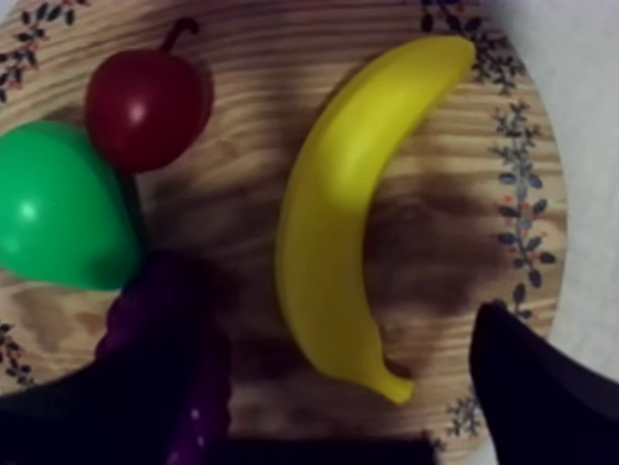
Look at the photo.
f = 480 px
**Question:** Relative to the camera, is the grapes at (209, 386) farther off than the banana at (337, 223)?
**Answer:** yes

**Question:** Report the depth value at pixel (381, 330).
**Answer:** approx. 0.203 m

**Question:** Estimate the distance between the camera and pixel (258, 218).
**Answer:** approx. 0.198 m

**Question:** Is it pixel (281, 361) or pixel (273, 24) that's closer to the camera?
**Answer:** pixel (273, 24)

**Question:** Estimate how far pixel (273, 24) lies from the grapes at (209, 386) in the physical scene.
**Answer:** approx. 0.149 m

**Question:** How much distance separates the camera from pixel (148, 29)?
**Answer:** approx. 0.183 m

**Question:** What depth does the camera see pixel (204, 260) at?
**Answer:** approx. 0.203 m

